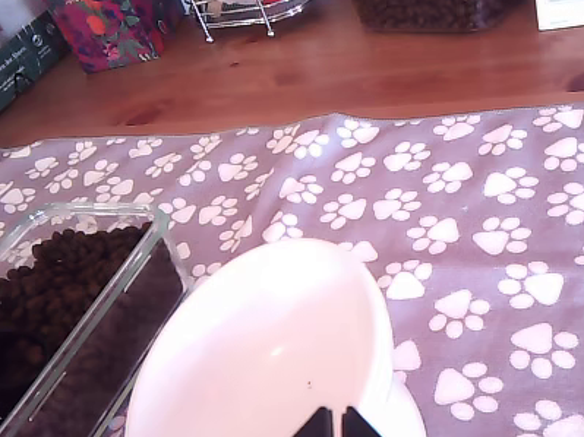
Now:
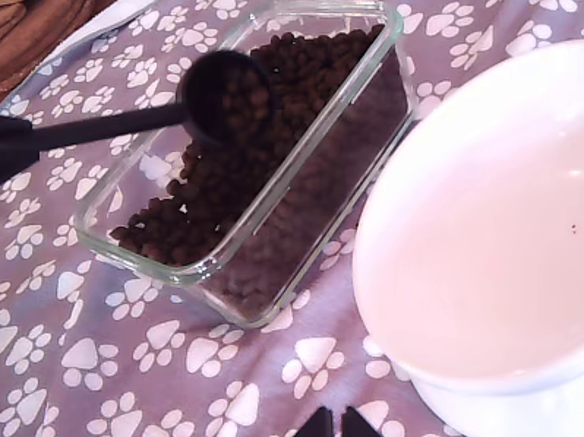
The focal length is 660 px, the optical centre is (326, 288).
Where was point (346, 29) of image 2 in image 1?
[121, 226]
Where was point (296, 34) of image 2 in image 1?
[76, 230]
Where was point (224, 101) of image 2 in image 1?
[0, 298]
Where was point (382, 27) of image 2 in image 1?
[150, 223]
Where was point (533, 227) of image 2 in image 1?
[278, 386]
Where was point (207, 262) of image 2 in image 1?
out of view
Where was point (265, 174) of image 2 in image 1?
[45, 360]
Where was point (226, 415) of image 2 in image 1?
out of view
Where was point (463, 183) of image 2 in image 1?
[220, 354]
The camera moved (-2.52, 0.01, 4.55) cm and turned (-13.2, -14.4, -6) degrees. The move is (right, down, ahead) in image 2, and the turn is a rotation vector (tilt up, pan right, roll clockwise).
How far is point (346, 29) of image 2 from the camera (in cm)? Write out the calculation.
Match in image 1: (121, 226)
Lens distortion: small
With the camera's turn undone = (121, 226) rotated by (13.2, 14.4, 6) degrees = (303, 59)
Disparity in x = 303 - 346 = -43 px
Pixels from centre = 303 - 326 = -23 px
Depth = (focal length · move right - pixels from centre · move ahead) / disparity = (660 · (-2.52) - (-23) · 4.55) / (-43) = (-1663.2 - (-104.65)) / (-43) = -1558.55 / (-43) = 36.2 cm
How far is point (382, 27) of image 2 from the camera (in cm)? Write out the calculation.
Match in image 1: (150, 223)
Lens distortion: small
With the camera's turn undone = (150, 223) rotated by (13.2, 14.4, 6) degrees = (332, 57)
Disparity in x = 332 - 382 = -50 px
Pixels from centre = 332 - 326 = 6 px
Depth = (focal length · move right - pixels from centre · move ahead) / disparity = (660 · (-2.52) - 6 · 4.55) / (-50) = (-1663.2 - 27.3) / (-50) = -1690.5 / (-50) = 33.8 cm
